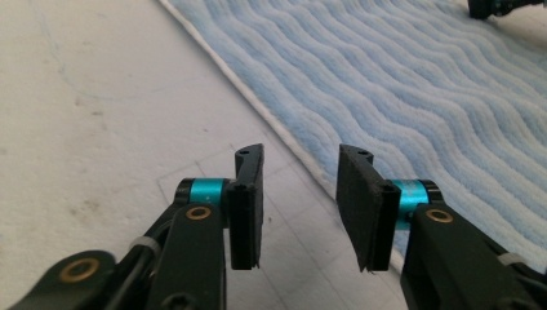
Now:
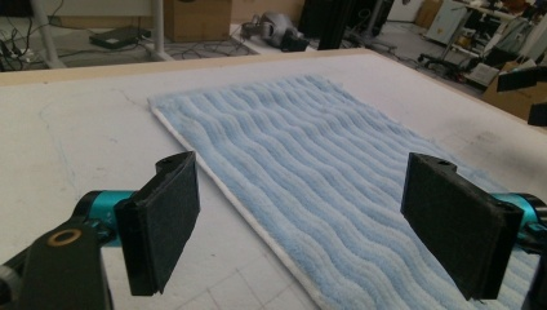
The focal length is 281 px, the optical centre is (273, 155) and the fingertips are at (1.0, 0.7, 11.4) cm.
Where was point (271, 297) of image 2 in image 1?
[268, 174]
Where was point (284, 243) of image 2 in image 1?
[286, 121]
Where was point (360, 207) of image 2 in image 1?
[387, 88]
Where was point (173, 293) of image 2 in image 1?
[158, 164]
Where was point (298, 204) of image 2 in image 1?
[309, 83]
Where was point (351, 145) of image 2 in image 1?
[385, 24]
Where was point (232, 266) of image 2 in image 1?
[226, 142]
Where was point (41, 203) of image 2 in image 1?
[23, 74]
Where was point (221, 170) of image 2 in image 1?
[220, 46]
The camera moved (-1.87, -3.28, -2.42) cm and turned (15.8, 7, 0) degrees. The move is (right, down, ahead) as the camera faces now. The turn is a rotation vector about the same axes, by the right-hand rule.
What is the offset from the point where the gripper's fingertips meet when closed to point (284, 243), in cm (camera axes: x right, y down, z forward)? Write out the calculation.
In image 1: (286, 121)
Lens distortion: small
Corrected for the turn = (286, 121) rotated by (-15.8, -7, 0) degrees = (251, 199)
Parallax in y = 199 - 243 = -44 px
Pixels from centre = 199 - 155 = 44 px
Depth = (focal length · move down - pixels from centre · move ahead) / parallax = (281 · (-3.28) - 44 · (-2.42)) / (-44) = (-921.68 - (-106.48)) / (-44) = -815.2 / (-44) = 18.5 cm
Right of the camera = (x - centre x) · depth / focal length = (284 - 273) · 18.5 / 281 = 0.7 cm
Down from the camera = (y - centre y) · depth / focal length = (243 - 155) · 18.5 / 281 = 5.8 cm
From the fingertips = (right, down, depth) - fingertips = (0.7, 5.8, 18.5) - (1.0, 0.7, 11.4) = (-0.3, 5.1, 7.1) cm
Between the fingers? no
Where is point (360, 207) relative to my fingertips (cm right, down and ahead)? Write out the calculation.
In image 1: (387, 88)
Lens distortion: small
Corrected for the turn = (387, 88) rotated by (-15.8, -7, 0) degrees = (346, 168)
Parallax in y = 168 - 207 = -39 px
Pixels from centre = 168 - 155 = 13 px
Depth = (focal length · move down - pixels from centre · move ahead) / parallax = (281 · (-3.28) - 13 · (-2.42)) / (-39) = (-921.68 - (-31.46)) / (-39) = -890.22 / (-39) = 22.8 cm
Right of the camera = (x - centre x) · depth / focal length = (360 - 273) · 22.8 / 281 = 7.1 cm
Down from the camera = (y - centre y) · depth / focal length = (207 - 155) · 22.8 / 281 = 4.2 cm
From the fingertips = (right, down, depth) - fingertips = (7.1, 4.2, 22.8) - (1.0, 0.7, 11.4) = (6.1, 3.5, 11.4) cm
Between the fingers? no
